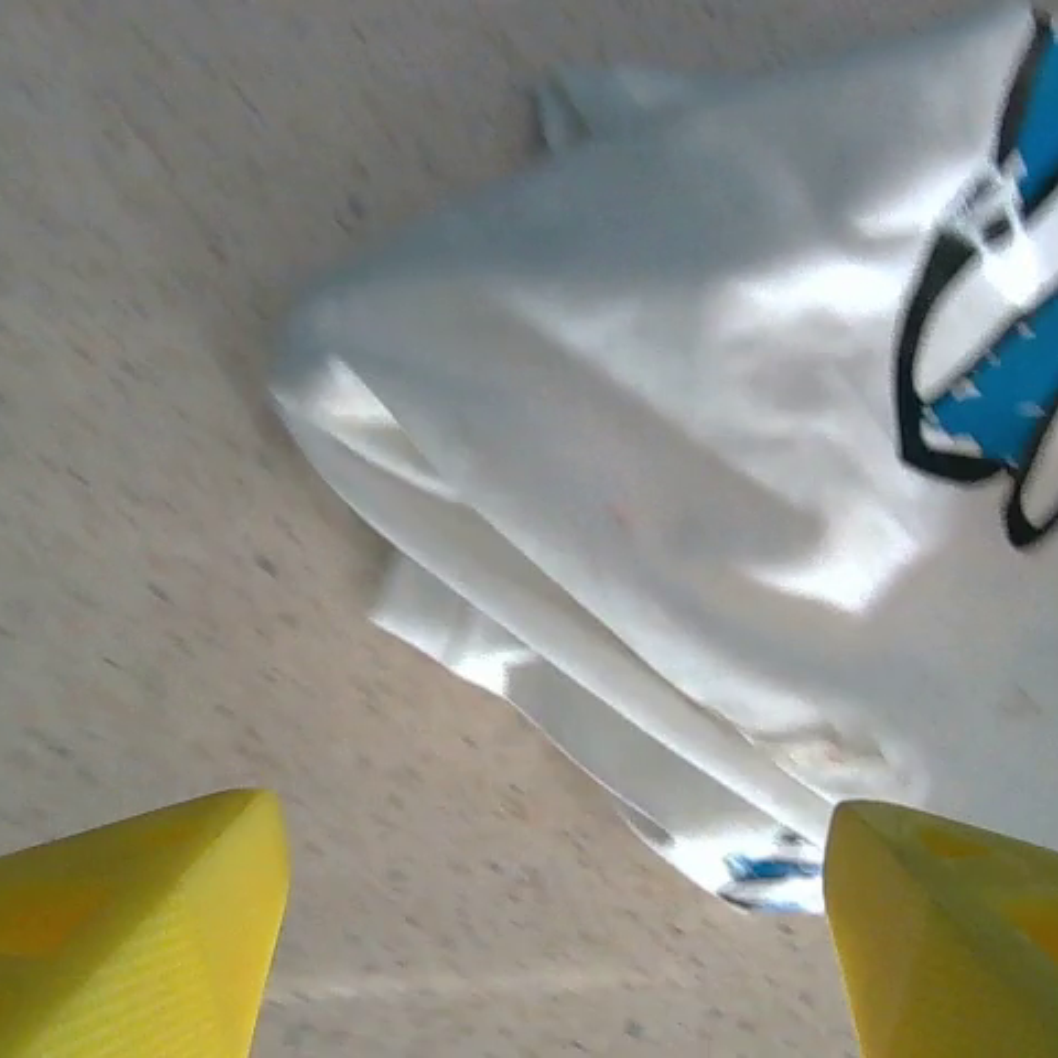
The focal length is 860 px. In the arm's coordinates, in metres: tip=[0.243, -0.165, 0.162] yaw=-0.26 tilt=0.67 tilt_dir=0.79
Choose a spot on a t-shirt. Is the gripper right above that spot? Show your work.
T-shirt: at (719, 508)
Spot straight below the gripper: (354, 702)
Error right in the image ~ 0.062 m
Error up in the image ~ 0.047 m
Image right, in the arm's axes = (cos(yaw), sin(yaw)) = (cos(-0.26), sin(-0.26)) = (0.966, -0.257)
Image up, in the arm's axes = (-sin(yaw), cos(yaw)) = (0.257, 0.966)
Move = error right * image right + error up * image up = 0.062 * (0.966, -0.257) + 0.047 * (0.257, 0.966) = (0.072, 0.029) m
Target = tip + move = (0.243, -0.165) + (0.072, 0.029) = (0.315, -0.136) m
Distance to move = sqrt(0.072**2 + 0.029**2) = 0.078 m
Lined up (within 0.02 m)? 0.078 >= 0.02, so no
